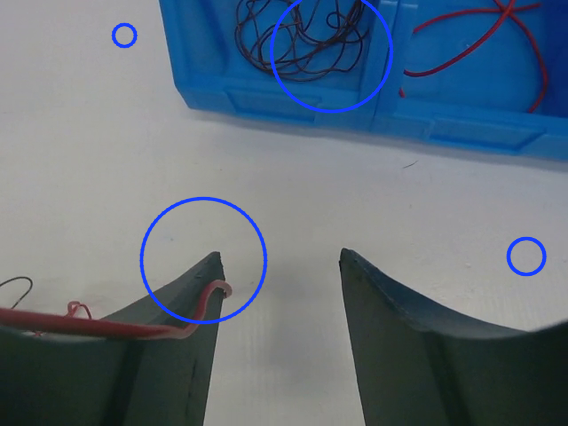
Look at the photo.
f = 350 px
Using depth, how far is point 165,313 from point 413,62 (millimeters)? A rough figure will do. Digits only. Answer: 312
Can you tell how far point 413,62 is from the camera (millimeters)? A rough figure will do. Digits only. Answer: 308
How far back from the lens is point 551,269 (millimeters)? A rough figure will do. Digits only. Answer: 253
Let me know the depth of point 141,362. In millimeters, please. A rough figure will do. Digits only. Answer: 65
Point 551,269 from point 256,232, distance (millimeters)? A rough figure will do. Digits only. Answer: 224
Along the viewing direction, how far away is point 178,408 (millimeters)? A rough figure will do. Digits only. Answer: 86
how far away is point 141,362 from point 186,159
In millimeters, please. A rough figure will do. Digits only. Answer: 260
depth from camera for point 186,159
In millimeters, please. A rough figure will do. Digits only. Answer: 306
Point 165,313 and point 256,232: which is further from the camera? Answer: point 256,232
